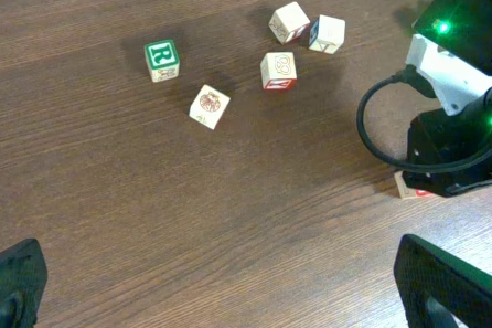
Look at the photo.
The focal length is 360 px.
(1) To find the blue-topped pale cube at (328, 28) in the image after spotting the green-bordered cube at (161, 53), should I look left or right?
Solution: right
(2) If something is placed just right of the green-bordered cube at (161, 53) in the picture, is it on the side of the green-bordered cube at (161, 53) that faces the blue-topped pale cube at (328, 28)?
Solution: yes
